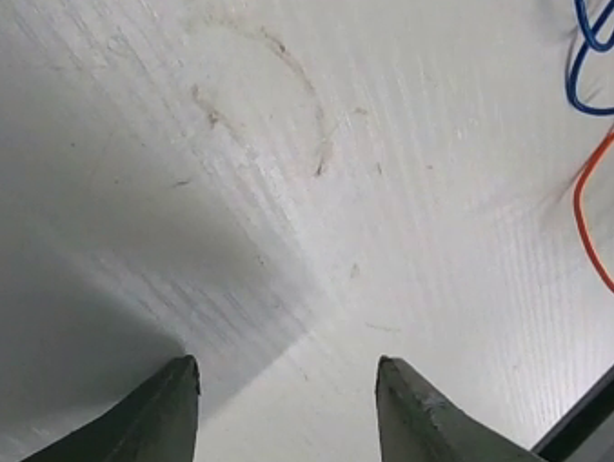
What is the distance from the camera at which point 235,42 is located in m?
0.120

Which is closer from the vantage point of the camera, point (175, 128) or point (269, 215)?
point (175, 128)

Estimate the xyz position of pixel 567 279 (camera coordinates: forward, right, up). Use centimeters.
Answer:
(24.1, 8.8, -1.6)

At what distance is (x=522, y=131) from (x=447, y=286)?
0.045m

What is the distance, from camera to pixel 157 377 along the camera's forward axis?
12.6cm

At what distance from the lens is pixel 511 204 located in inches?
7.73

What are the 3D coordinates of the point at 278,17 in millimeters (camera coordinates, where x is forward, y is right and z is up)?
(123, -5, 36)

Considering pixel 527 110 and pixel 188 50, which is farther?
pixel 527 110

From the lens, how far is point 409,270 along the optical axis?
182 millimetres

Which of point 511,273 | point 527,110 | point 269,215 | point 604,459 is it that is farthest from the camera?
point 604,459

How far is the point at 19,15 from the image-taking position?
97 mm

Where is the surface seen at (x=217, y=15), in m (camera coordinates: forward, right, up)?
(0.116, -0.014, 0.034)

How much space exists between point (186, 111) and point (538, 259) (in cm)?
13.9

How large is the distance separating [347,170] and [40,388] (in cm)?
7.4

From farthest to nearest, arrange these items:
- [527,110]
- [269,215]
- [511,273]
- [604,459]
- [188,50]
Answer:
[604,459], [511,273], [527,110], [269,215], [188,50]

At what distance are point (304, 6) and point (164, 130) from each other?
0.032 meters

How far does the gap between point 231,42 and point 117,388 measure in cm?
7.0

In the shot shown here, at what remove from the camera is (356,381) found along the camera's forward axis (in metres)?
0.191

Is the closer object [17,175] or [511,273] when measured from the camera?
[17,175]

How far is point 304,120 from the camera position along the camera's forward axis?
137 millimetres

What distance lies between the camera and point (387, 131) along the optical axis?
0.153 metres

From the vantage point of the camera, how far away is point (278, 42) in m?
0.126

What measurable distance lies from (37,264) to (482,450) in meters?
0.075
